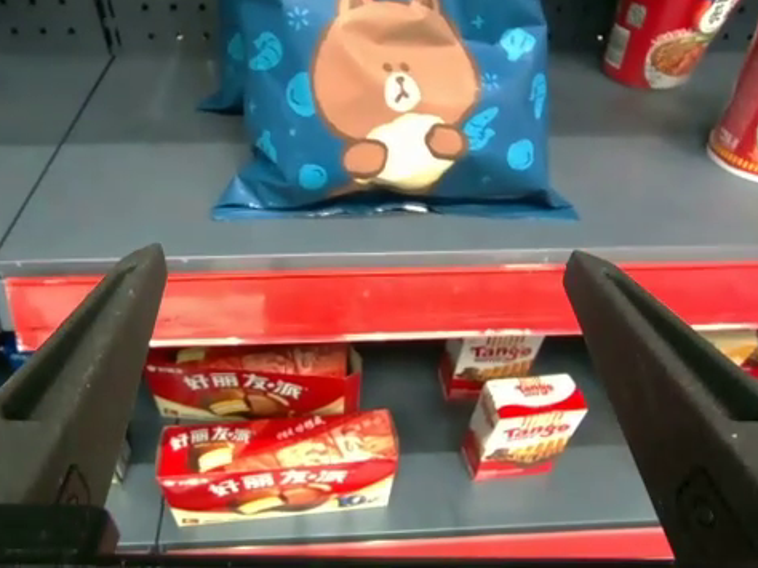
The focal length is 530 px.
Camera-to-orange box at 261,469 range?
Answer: Close to 53.6 centimeters.
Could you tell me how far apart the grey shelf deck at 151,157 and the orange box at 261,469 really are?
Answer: Best guess: 33.4 centimeters.
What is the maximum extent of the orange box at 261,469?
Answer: I'd guess 24.3 centimeters.
